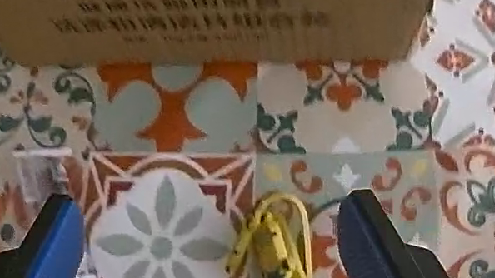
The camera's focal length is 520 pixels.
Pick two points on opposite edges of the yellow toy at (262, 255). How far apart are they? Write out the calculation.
Actual size: about 3.9 cm
Edges: (228, 257), (311, 253)
Apparent size = sqrt((311 - 228)^2 + (257 - 253)^2) = 83 px
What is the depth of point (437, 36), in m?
0.269
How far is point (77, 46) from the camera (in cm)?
27.2
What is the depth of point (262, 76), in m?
0.279
